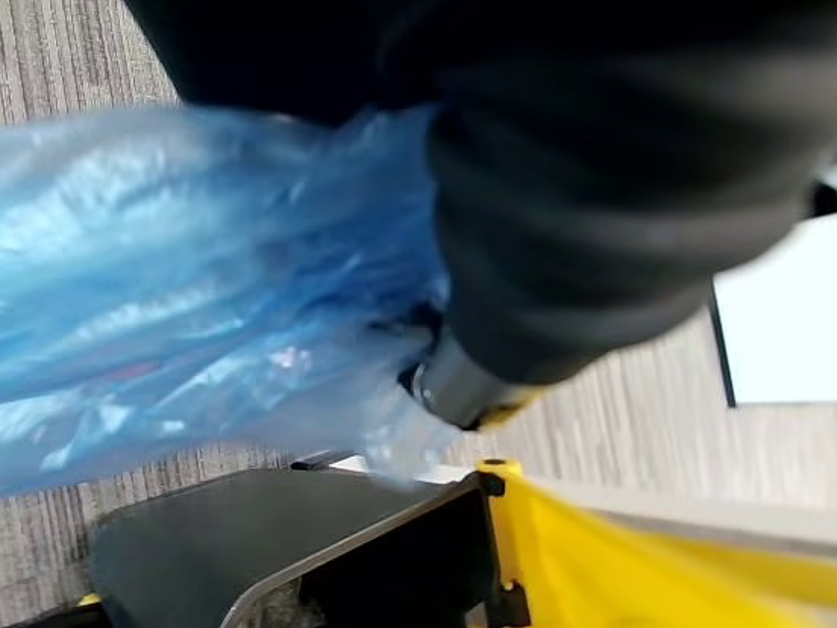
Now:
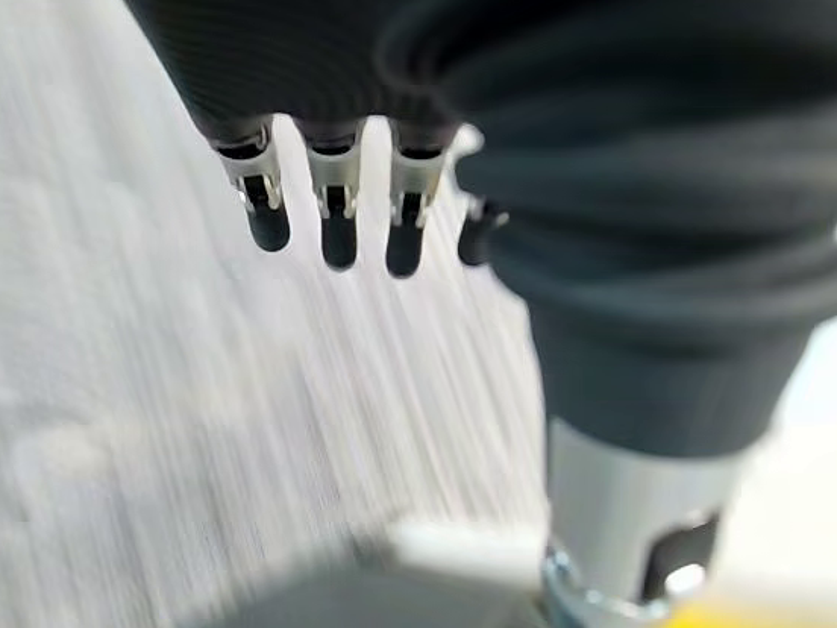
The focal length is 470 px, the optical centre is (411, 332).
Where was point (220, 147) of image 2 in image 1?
moved
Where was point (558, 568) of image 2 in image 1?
moved
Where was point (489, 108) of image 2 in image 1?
on the gripper
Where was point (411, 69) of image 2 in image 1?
on the gripper
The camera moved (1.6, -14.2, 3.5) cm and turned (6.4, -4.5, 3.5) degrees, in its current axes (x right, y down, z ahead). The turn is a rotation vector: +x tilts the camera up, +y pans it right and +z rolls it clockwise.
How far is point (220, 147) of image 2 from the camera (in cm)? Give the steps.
In image 1: it moved, so can't triangulate
Estimated depth: about 14.6 cm
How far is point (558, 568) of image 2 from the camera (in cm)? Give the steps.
In image 1: it moved, so can't triangulate
Estimated depth: about 14.7 cm
